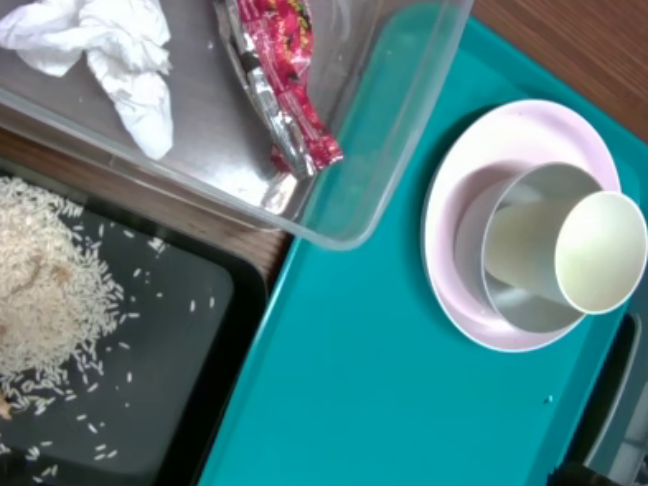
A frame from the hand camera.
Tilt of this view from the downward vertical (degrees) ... 24
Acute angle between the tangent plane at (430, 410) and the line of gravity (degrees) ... 89
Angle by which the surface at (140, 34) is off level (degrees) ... 40
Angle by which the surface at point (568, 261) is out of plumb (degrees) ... 89
